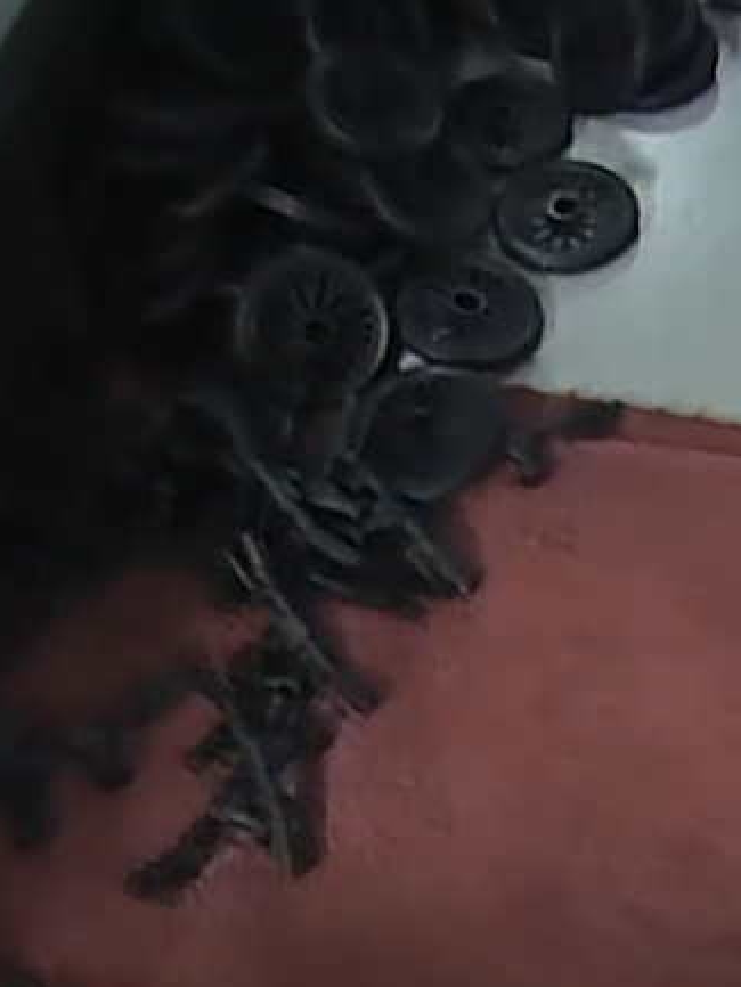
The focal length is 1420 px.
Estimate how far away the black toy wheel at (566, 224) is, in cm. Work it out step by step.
Endpoints: (493, 218), (640, 218)
Actual span ≈ 4.0 cm
Span in pixels = 640 - 493 = 147 px
Distance from the camera = focal length · actual span / span in pixels = 1420 · 4.0 / 147 = 38.6 cm
